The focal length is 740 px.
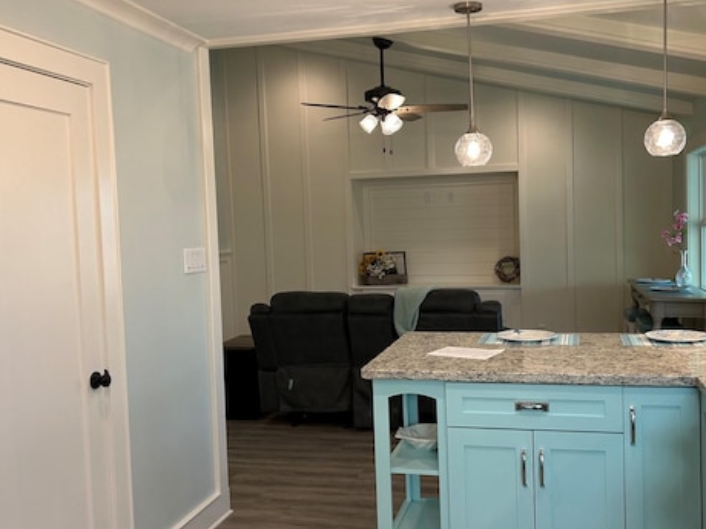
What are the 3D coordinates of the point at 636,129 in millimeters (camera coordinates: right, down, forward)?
(2669, -1273, 6880)

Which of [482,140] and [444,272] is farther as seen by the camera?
[444,272]

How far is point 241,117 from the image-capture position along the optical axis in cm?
769

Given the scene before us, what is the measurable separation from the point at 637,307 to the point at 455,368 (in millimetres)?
4136

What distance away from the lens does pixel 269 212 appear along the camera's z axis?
303 inches

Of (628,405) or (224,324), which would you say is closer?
(628,405)

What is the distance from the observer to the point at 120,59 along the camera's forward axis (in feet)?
9.90

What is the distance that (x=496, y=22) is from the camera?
3.26m

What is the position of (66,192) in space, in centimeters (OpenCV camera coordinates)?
(-101, -25, 266)

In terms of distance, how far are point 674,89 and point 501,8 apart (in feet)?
7.37

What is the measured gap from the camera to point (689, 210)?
608 centimetres

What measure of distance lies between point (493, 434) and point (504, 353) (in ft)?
1.34

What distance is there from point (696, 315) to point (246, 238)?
14.6ft

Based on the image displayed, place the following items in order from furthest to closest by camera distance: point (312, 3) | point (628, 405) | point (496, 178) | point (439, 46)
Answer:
point (496, 178) → point (439, 46) → point (312, 3) → point (628, 405)

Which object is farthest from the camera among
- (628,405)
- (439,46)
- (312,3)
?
(439,46)

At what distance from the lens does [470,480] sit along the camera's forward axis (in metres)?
2.70

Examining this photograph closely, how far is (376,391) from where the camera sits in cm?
279

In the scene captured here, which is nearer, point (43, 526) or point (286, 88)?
point (43, 526)

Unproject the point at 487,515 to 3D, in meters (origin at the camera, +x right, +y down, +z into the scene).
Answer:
(0.49, 0.92, 2.69)

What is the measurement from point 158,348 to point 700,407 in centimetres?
216

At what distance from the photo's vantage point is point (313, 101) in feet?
24.6

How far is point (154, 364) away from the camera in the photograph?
10.5 feet

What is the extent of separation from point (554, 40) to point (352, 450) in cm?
307
